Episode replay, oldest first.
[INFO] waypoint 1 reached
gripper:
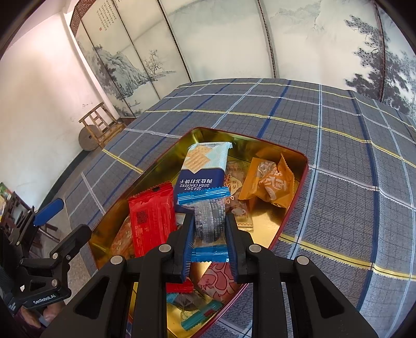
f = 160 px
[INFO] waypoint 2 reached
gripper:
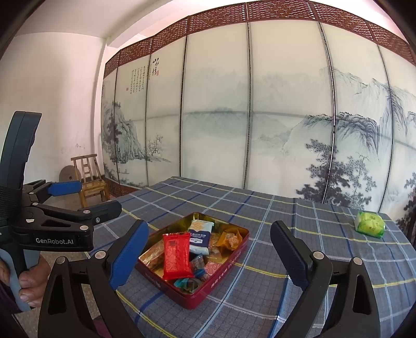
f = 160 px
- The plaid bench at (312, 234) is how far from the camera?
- about 40.8 centimeters
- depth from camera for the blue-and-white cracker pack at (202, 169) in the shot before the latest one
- about 18.9 centimeters
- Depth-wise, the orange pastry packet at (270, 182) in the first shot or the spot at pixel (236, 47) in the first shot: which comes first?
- the orange pastry packet at (270, 182) in the first shot
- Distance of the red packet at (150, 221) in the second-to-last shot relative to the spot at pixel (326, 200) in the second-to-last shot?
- about 20.3 centimeters
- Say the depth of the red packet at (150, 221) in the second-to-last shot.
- about 14.8 centimeters
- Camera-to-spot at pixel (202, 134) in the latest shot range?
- about 103.7 centimeters
